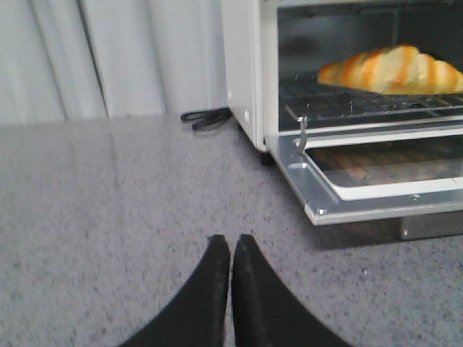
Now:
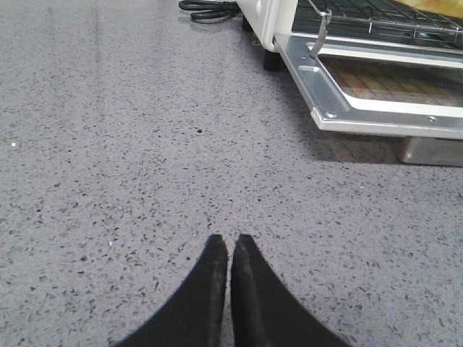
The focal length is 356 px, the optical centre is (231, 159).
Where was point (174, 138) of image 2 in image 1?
[187, 250]
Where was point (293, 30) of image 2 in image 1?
[280, 130]
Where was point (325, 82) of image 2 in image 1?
[313, 176]
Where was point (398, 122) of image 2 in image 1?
[384, 205]
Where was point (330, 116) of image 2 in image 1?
[321, 211]
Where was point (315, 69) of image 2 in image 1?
[303, 165]
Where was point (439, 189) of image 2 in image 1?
[440, 261]
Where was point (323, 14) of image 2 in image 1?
[300, 120]
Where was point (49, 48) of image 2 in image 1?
[73, 181]
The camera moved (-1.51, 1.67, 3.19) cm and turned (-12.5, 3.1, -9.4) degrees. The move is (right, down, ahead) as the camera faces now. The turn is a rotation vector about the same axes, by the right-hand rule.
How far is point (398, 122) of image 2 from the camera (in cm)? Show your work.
Match in image 1: (384, 205)
Lens distortion: small
Corrected for the turn = (384, 205) rotated by (12.5, -3.1, 9.4) degrees = (357, 149)
Parallax in x = 357 - 398 = -41 px
Pixels from centre = 357 - 231 = 126 px
Depth = (focal length * move right - pixels from centre * move ahead) / parallax = (356 * (-1.51) - 126 * 3.19) / (-41) = (-537.56 - 401.94) / (-41) = -939.5 / (-41) = 22.9 cm
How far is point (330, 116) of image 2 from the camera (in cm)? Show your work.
Match in image 1: (321, 211)
Lens distortion: small
Corrected for the turn = (321, 211) rotated by (12.5, -3.1, 9.4) degrees = (297, 145)
Parallax in x = 297 - 330 = -33 px
Pixels from centre = 297 - 231 = 66 px
Depth = (focal length * move right - pixels from centre * move ahead) / parallax = (356 * (-1.51) - 66 * 3.19) / (-33) = (-537.56 - 210.54) / (-33) = -748.1 / (-33) = 22.7 cm
